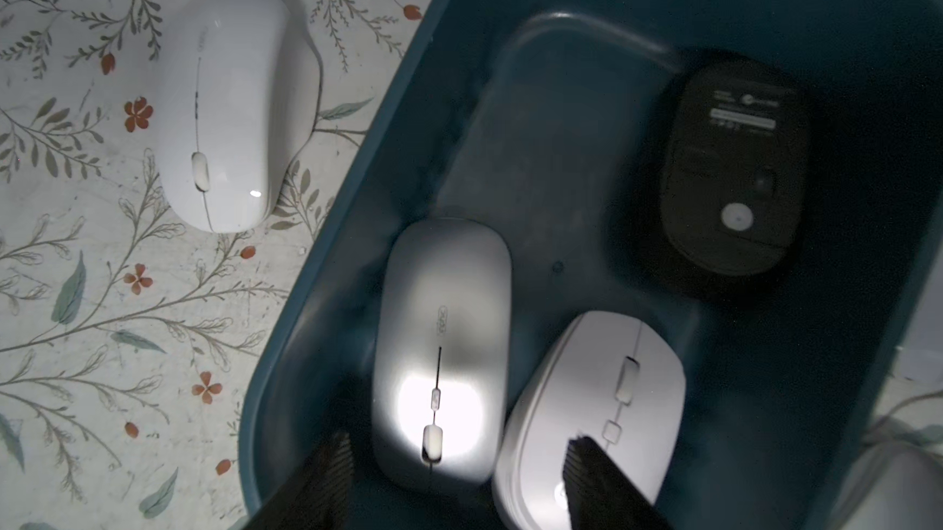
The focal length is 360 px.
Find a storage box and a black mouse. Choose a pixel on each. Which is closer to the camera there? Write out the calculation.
Storage box: pixel (884, 13), depth ≈ 11.6 cm
Black mouse: pixel (736, 167), depth ≈ 13.9 cm
Compare the depths: 11.6 < 13.9
Closer to the camera: storage box
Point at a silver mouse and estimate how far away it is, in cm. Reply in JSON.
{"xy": [441, 345], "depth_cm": 14.8}
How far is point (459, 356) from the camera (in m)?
0.15
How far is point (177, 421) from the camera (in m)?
0.18
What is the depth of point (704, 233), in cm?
13.8
